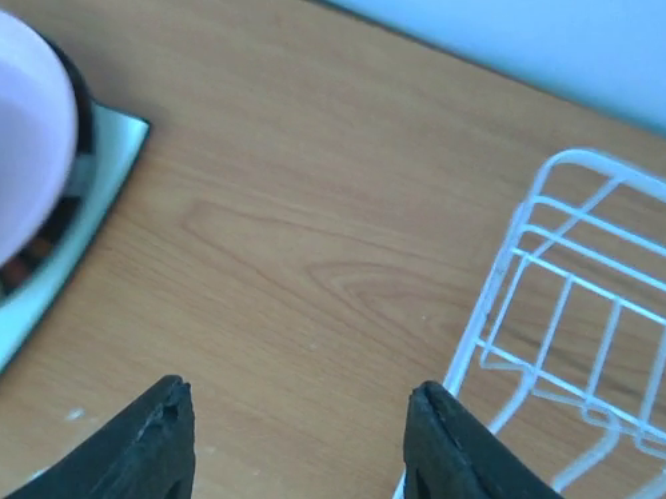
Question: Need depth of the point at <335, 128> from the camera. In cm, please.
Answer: 37.4 centimeters.

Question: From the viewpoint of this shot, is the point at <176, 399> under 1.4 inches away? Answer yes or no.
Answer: No.

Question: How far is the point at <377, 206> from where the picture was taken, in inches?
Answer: 14.0 inches.

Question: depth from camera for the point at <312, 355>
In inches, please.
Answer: 12.8 inches.

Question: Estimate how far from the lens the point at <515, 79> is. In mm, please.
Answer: 402 millimeters.

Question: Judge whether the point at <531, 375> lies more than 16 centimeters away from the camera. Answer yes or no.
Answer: Yes.

